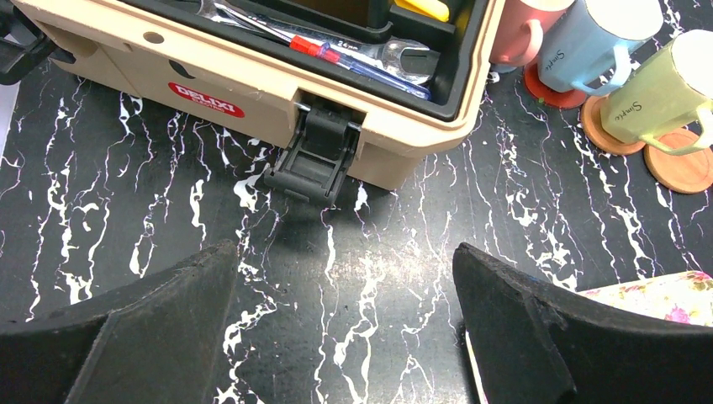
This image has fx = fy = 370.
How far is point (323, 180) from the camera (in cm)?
26.8
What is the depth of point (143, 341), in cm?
8.1
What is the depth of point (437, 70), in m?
0.30
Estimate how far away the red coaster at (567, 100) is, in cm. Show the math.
Actual size ≈ 8.0 cm
Opposite edges: (524, 73), (578, 106)
Size in the image = √((578 − 524)² + (106 − 73)²) = 63 px
Distance from the camera = focal length × actual size / size in the image = 370 × 8.0 / 63 = 47.0 cm
